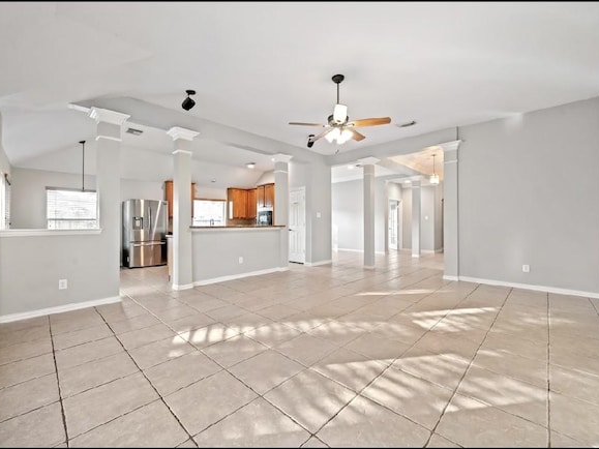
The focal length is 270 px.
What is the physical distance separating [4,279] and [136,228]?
398cm

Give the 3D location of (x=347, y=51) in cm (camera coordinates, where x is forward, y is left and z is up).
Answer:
(266, -47, 170)

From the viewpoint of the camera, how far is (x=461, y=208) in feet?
16.3

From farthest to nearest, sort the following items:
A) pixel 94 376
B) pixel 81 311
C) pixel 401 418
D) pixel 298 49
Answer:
pixel 81 311
pixel 298 49
pixel 94 376
pixel 401 418

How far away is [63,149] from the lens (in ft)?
19.0

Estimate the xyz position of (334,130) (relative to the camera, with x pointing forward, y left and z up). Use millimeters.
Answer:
(3444, -452, 1186)

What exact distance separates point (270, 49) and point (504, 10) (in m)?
1.95

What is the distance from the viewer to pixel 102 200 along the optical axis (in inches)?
145

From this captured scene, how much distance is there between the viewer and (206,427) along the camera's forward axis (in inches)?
57.7

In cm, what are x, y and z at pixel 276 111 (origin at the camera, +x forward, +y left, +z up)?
(426, 35, 177)

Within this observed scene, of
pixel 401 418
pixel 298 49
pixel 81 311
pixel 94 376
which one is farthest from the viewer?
pixel 81 311

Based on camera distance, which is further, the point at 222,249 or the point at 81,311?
the point at 222,249

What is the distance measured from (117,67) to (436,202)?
9.91m

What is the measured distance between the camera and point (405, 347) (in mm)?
2363

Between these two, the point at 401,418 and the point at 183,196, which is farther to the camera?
the point at 183,196

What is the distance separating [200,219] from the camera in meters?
8.82

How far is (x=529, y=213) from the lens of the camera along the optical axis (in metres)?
4.29

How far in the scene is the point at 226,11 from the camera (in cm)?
213

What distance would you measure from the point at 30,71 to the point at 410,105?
14.1ft

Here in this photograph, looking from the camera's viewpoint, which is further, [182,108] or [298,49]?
[182,108]

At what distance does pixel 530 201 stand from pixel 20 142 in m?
8.32

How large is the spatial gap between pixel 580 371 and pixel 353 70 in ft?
11.0

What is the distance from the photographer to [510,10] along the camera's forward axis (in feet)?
6.73
